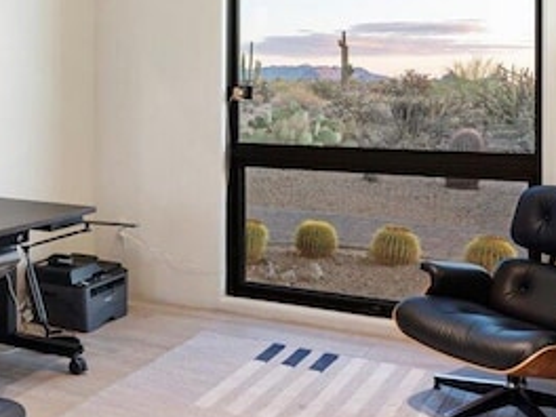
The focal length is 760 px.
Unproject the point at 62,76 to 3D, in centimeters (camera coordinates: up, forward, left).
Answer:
(77, 435, 127)

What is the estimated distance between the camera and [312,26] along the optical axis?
4.09 m

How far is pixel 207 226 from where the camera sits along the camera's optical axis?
14.4 ft

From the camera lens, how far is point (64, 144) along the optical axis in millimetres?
4413

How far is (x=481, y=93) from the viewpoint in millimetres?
3725

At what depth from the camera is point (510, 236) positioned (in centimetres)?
343

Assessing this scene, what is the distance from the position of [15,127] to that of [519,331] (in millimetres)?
2739

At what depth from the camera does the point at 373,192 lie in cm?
404

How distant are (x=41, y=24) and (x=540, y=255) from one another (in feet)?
9.40

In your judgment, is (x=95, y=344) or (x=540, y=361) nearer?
(x=540, y=361)

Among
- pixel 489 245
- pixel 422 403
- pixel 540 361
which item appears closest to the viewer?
pixel 540 361

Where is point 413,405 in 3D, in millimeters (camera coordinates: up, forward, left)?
(-774, 3189, -540)

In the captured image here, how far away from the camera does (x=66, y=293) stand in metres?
4.03

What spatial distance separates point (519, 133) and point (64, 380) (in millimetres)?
2384

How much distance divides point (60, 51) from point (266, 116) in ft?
4.17

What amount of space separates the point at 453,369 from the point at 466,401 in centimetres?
40

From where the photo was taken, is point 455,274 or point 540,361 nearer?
point 540,361

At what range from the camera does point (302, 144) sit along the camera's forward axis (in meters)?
4.17

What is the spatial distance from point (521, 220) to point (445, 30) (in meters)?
1.06

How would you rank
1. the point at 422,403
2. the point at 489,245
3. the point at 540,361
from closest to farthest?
the point at 540,361
the point at 422,403
the point at 489,245

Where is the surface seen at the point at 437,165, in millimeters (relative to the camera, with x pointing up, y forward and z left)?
(224, 3829, -792)

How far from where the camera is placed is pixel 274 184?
429 centimetres

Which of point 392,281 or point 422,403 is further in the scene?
point 392,281
